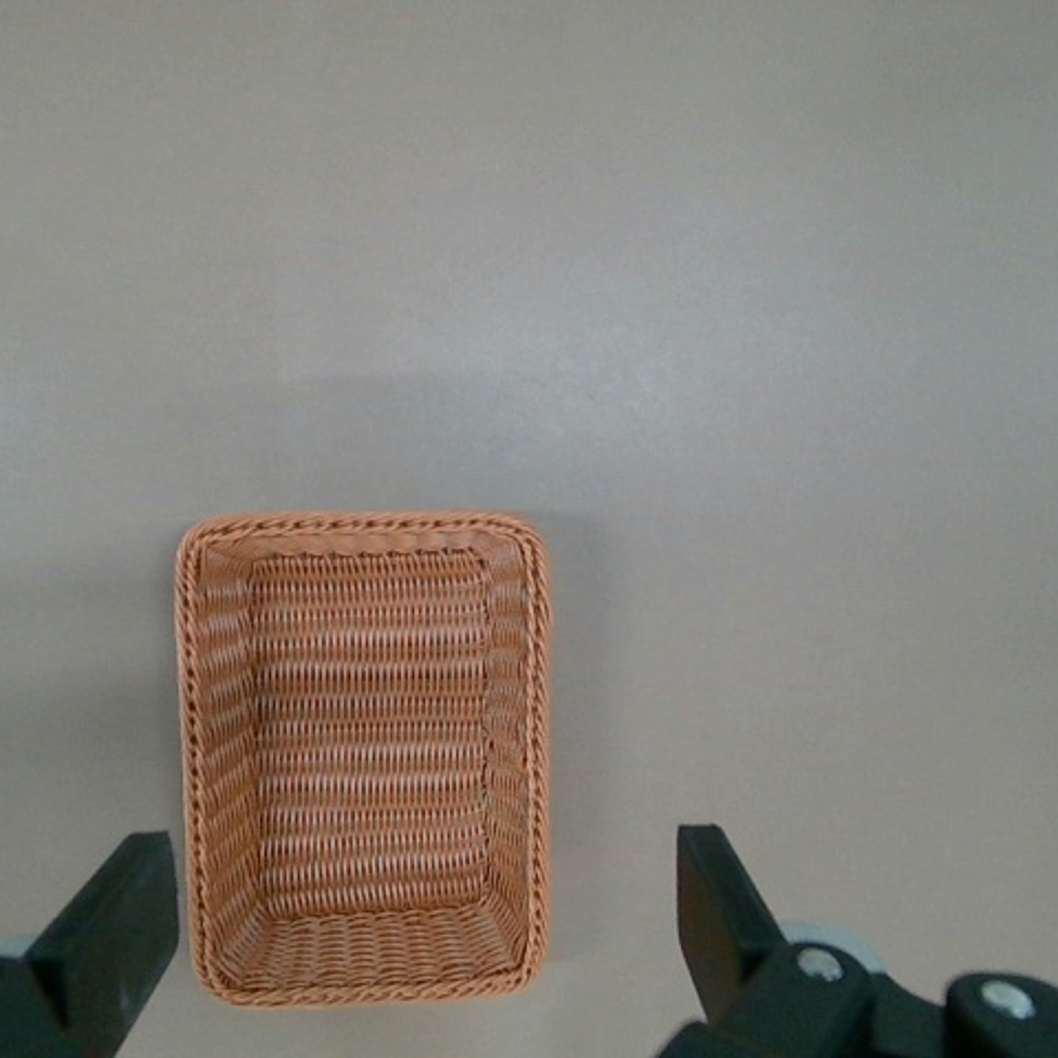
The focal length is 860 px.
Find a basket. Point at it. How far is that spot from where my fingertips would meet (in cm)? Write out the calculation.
Where the fingertips would meet: at (427, 843), depth ≈ 16.4 cm
Basket: at (362, 651), depth ≈ 62.3 cm
Forward = object depth - fingertip depth = 62.3 - 16.4 = 45.9 cm
Right of the fingertips ≈ -7.7 cm
Down from the fingertips ≈ 2.7 cm
Total distance = √(forward² + right² + down²) = √(45.9² + (-7.7)² + 2.7²) = 46.6 cm
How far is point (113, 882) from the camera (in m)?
0.128
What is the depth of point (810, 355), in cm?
61.8
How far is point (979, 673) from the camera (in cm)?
64.7
